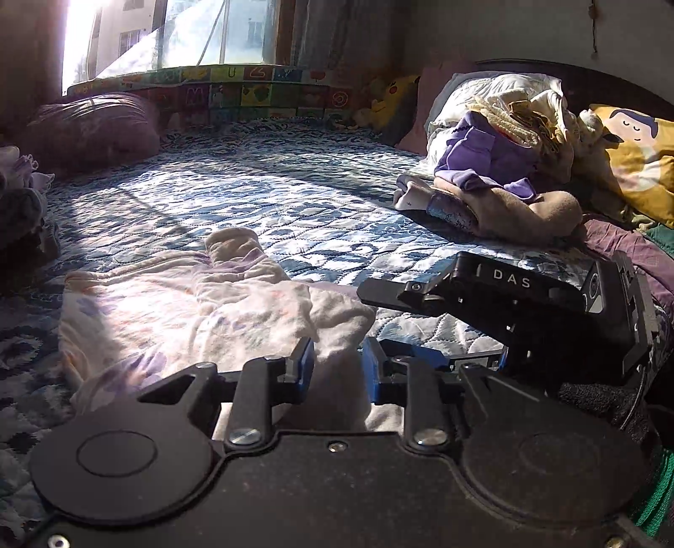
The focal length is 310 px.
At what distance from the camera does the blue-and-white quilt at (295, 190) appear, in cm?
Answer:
65.9
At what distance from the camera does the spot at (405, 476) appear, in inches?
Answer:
1.9
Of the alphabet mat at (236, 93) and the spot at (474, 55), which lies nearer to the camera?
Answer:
spot at (474, 55)
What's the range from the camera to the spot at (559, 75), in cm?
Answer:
77.9
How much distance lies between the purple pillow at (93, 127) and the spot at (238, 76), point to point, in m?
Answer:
0.856
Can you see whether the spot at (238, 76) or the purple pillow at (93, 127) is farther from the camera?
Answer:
spot at (238, 76)
